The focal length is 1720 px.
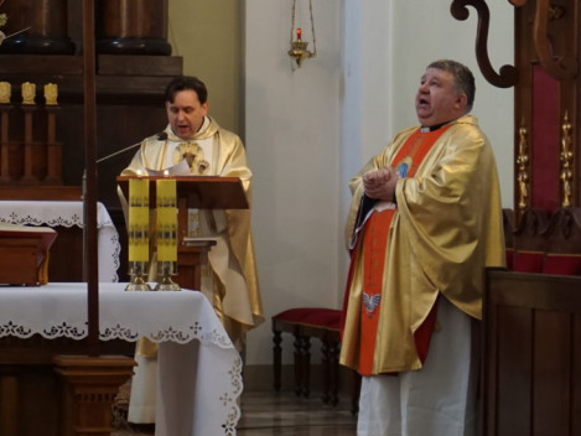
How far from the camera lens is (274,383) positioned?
441 inches

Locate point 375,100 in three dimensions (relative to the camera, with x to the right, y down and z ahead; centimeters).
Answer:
(55, -76, 1113)

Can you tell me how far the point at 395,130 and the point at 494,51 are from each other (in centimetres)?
168

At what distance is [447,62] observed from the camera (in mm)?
7270

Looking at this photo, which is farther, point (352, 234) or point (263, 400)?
point (263, 400)

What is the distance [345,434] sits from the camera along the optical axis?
8956 mm

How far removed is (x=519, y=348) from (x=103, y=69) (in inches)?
195

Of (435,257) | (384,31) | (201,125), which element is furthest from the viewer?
(384,31)

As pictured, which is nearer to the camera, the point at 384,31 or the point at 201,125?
the point at 201,125

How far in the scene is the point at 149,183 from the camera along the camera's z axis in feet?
20.1

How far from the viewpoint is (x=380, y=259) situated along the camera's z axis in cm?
720

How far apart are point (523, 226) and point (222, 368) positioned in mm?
2677

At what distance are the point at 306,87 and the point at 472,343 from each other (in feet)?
15.8

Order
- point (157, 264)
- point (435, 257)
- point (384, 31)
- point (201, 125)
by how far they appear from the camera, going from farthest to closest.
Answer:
1. point (384, 31)
2. point (201, 125)
3. point (435, 257)
4. point (157, 264)

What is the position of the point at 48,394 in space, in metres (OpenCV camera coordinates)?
(-0.77, 0.56, 5.47)

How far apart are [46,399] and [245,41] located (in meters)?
6.47

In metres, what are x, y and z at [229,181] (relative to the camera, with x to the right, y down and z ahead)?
(-0.24, -0.15, 6.92)

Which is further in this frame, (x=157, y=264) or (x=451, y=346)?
(x=451, y=346)

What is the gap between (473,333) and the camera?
7131mm

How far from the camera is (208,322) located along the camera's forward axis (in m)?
5.37

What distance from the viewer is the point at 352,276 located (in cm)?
749

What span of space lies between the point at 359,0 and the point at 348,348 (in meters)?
4.31

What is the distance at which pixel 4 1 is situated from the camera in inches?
437
